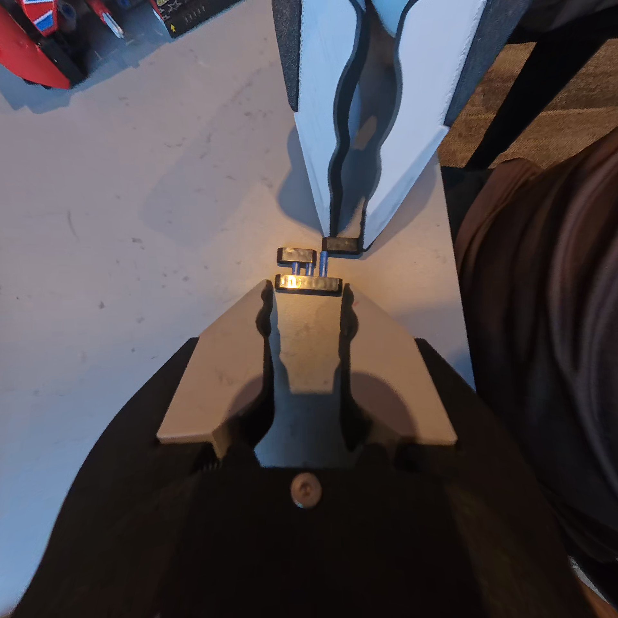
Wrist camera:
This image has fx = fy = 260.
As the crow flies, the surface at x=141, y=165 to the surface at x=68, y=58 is 73 millimetres.
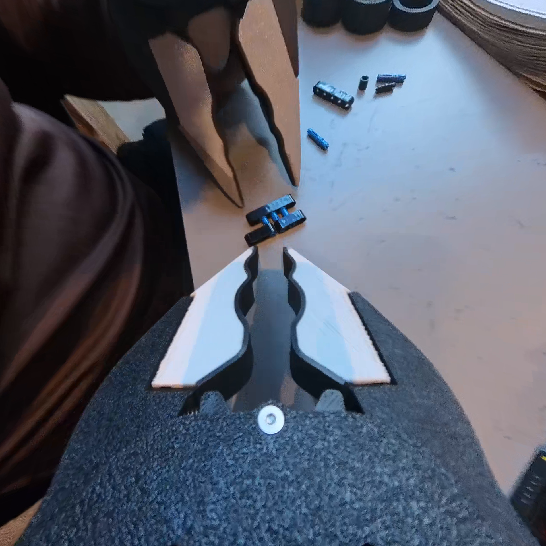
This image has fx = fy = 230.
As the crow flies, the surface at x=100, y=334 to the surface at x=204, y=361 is 161 millimetres.
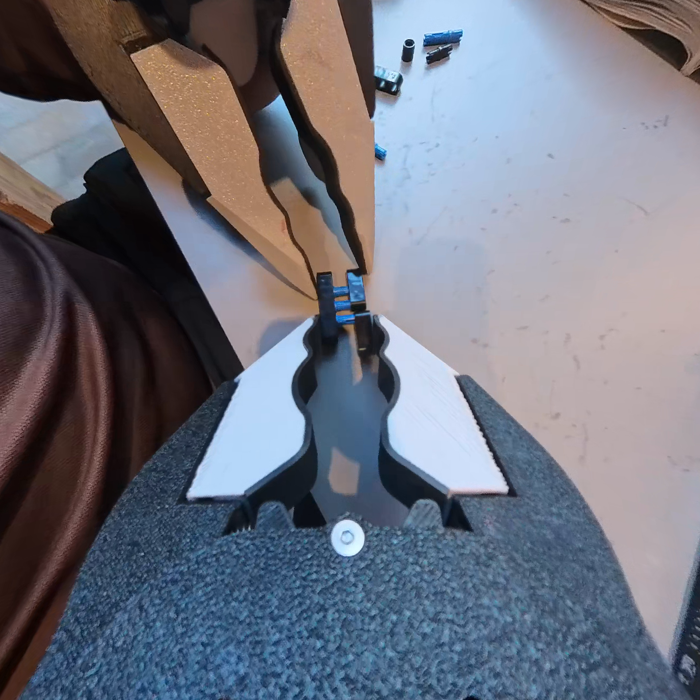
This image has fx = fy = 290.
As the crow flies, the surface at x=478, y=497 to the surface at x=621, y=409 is 131 millimetres.
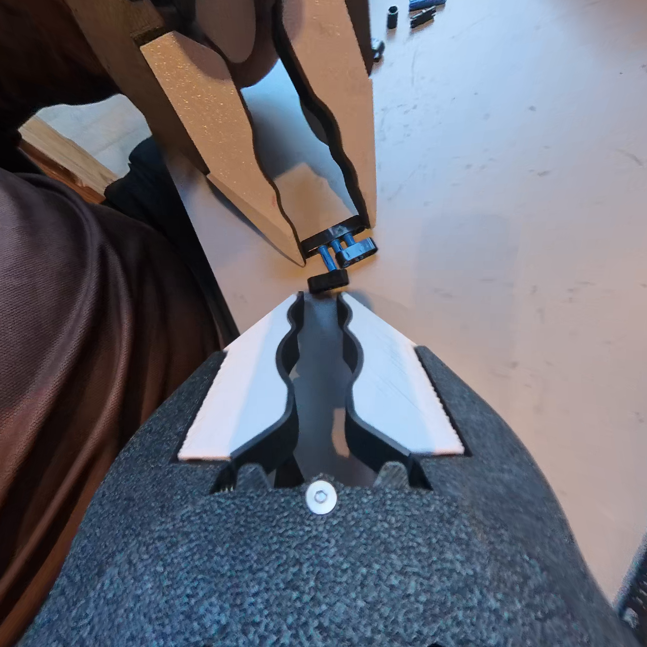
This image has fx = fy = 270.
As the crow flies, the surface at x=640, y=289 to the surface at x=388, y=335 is 134 millimetres.
